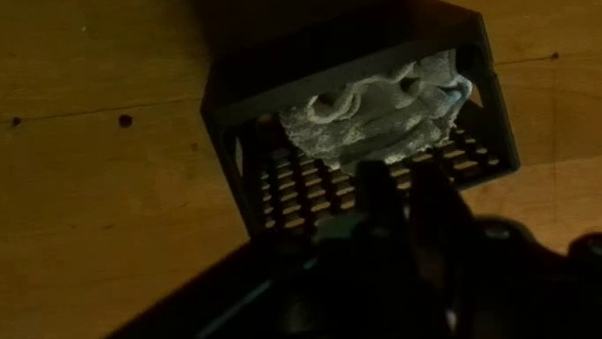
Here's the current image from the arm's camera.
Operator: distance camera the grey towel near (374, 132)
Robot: About 34 centimeters.
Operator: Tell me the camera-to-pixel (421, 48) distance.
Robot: About 29 centimeters.
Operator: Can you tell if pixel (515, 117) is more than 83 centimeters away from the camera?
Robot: No.
